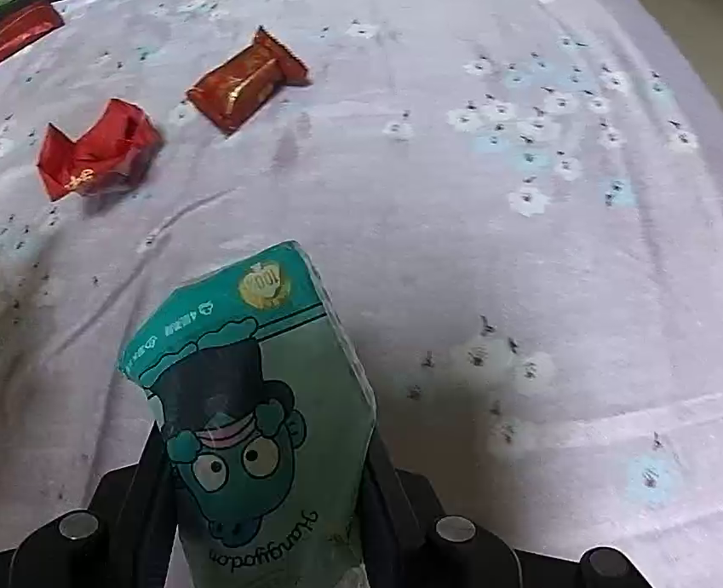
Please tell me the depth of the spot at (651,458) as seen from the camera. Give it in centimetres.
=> 17.9
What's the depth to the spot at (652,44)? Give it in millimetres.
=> 315
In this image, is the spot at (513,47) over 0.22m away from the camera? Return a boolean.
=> true
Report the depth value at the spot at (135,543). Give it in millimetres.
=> 71
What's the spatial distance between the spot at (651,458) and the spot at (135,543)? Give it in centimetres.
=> 18.8
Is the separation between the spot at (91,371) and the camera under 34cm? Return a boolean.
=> true
